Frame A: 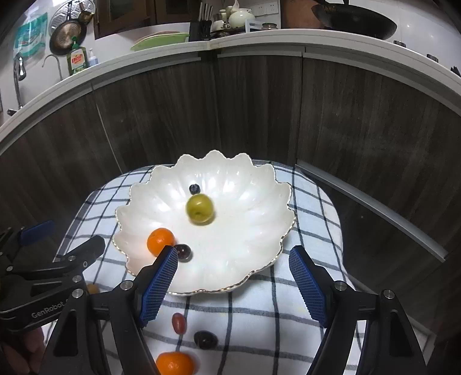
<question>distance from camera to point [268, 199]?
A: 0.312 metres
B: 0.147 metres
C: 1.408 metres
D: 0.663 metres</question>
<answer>A</answer>
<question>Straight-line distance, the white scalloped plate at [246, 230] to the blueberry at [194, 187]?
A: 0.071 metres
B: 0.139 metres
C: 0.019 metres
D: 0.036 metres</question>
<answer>B</answer>
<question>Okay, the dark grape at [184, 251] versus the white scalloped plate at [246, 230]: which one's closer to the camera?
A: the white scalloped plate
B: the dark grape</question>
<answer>B</answer>
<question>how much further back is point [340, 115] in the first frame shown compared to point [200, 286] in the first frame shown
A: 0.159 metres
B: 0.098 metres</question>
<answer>A</answer>
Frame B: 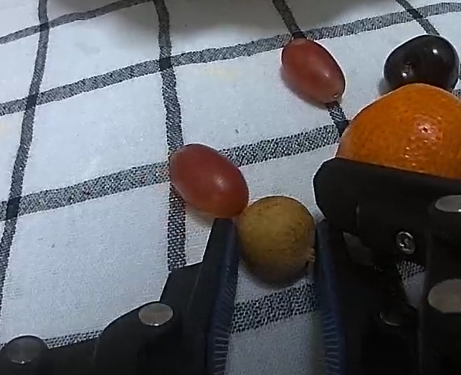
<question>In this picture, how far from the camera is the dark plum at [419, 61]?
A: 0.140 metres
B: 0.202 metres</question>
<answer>A</answer>
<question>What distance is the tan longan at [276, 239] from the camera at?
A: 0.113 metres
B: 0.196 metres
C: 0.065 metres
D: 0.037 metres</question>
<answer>A</answer>
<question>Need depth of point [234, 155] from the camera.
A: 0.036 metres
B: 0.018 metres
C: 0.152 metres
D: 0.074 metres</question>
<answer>C</answer>
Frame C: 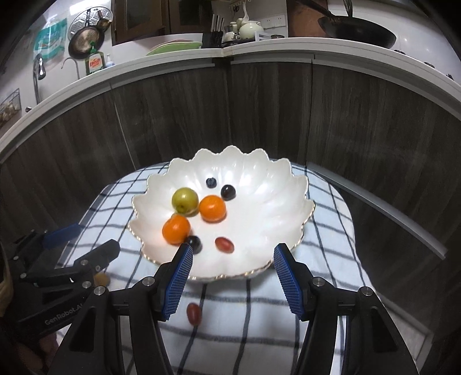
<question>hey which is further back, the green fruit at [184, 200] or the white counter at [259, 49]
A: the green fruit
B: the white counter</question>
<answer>B</answer>
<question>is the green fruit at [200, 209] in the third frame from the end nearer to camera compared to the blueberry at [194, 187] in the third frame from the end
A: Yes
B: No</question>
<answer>A</answer>
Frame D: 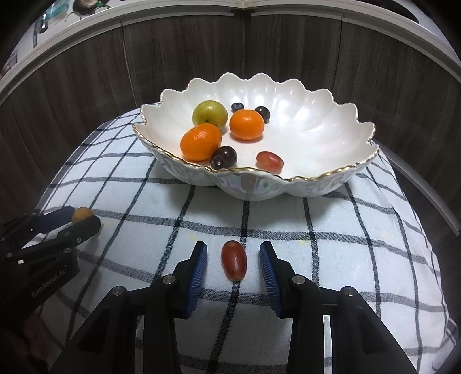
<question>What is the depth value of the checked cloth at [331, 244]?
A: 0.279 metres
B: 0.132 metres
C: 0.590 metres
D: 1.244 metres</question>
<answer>B</answer>
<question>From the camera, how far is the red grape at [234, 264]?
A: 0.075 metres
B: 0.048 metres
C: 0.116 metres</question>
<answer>C</answer>
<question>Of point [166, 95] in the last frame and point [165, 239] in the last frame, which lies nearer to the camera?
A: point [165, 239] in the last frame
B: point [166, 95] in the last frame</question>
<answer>A</answer>
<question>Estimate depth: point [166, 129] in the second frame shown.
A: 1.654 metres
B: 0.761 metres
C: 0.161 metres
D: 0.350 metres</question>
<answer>C</answer>
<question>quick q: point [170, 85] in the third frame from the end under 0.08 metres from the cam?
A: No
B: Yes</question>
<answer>A</answer>
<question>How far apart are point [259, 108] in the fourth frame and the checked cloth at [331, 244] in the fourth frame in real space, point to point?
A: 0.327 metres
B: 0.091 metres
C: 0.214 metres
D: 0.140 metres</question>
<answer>C</answer>
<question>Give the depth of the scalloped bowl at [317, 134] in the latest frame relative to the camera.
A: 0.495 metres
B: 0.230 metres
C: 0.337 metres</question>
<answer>B</answer>
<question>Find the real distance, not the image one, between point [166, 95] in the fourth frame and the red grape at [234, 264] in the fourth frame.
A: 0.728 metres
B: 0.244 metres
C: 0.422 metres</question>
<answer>B</answer>
